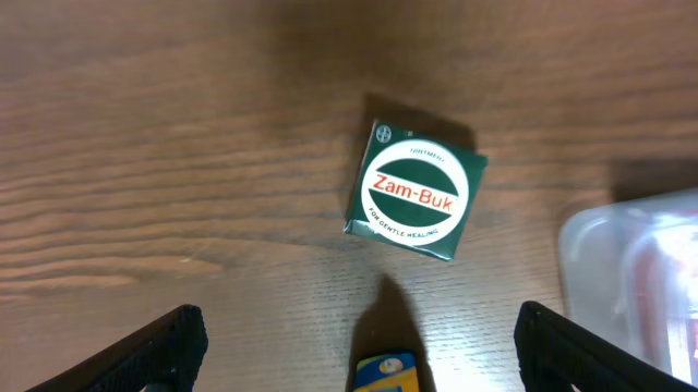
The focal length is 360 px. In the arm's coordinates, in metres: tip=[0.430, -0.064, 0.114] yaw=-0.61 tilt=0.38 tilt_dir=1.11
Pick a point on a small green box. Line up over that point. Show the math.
Small green box: at (420, 174)
Where the gripper would land: (363, 234)
Gap right in the image ≈ 0.031 m
Gap up in the image ≈ 0.039 m
Image right, in the arm's axes = (cos(yaw), sin(yaw)) = (cos(-0.61), sin(-0.61)) = (0.820, -0.573)
Image up, in the arm's axes = (-sin(yaw), cos(yaw)) = (0.573, 0.820)
Move = gap right · image right + gap up · image up = 0.031 · (0.820, -0.573) + 0.039 · (0.573, 0.820) = (0.048, 0.014) m
New position = tip + move = (0.430, -0.064) + (0.048, 0.014) = (0.478, -0.050) m
Distance to move = √(0.048² + 0.014²) = 0.050 m
Lined up before the move (within 0.02 m)? 0.050 ≥ 0.02, so no
